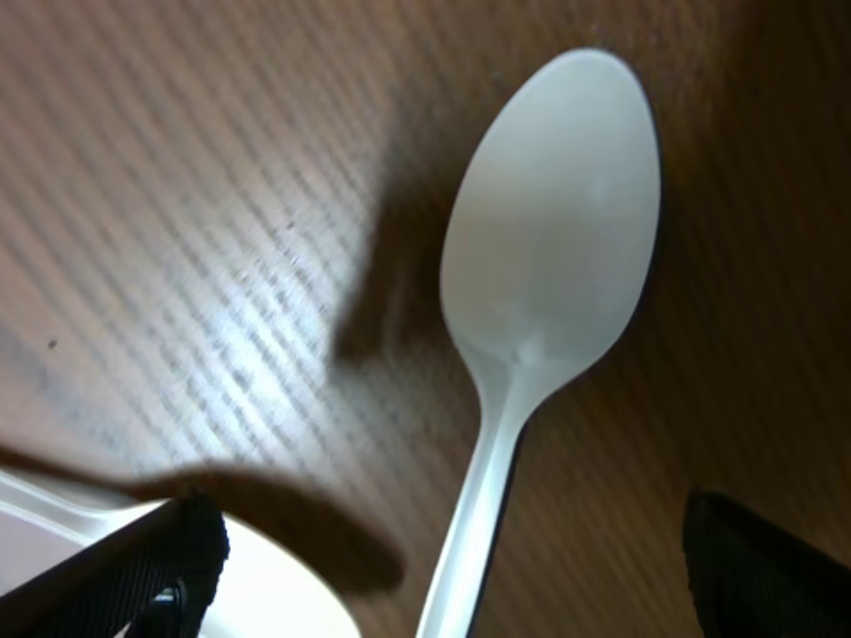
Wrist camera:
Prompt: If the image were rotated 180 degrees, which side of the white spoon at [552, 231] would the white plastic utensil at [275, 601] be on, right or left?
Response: Right

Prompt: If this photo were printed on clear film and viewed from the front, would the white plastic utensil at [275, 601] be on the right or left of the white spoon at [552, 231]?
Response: Left

